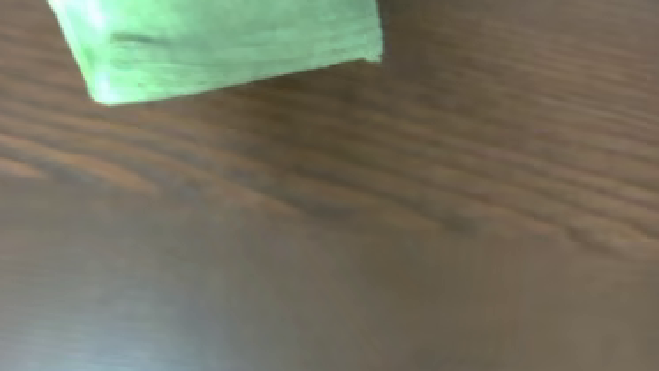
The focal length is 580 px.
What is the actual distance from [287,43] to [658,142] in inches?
9.63

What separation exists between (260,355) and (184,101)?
0.483ft

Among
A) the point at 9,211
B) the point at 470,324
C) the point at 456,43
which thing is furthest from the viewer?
the point at 456,43

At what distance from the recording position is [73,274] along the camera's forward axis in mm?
297

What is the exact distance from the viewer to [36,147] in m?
0.30

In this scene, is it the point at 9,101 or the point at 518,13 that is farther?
the point at 518,13

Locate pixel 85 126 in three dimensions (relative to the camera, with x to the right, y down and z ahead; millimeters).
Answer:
(-133, -32, 309)

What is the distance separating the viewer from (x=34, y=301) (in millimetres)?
292

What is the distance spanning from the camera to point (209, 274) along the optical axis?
310 mm

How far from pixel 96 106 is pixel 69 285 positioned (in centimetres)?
9.7

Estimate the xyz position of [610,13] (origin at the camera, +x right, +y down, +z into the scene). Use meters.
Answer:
(0.179, -0.110, 0.378)

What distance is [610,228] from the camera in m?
0.36

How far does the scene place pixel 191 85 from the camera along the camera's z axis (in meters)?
0.30

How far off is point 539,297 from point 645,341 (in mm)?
75

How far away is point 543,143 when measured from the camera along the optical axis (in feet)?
1.17

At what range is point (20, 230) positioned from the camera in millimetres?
296

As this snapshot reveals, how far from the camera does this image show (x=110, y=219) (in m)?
0.30

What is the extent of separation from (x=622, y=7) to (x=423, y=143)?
6.49 inches

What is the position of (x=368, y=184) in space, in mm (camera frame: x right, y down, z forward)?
(22, 0, 333)

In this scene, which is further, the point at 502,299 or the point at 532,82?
the point at 532,82

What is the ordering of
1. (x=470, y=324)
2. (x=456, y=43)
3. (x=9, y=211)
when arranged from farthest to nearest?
(x=456, y=43) → (x=470, y=324) → (x=9, y=211)

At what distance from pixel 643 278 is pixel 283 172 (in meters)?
0.23

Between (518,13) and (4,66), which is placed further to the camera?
(518,13)
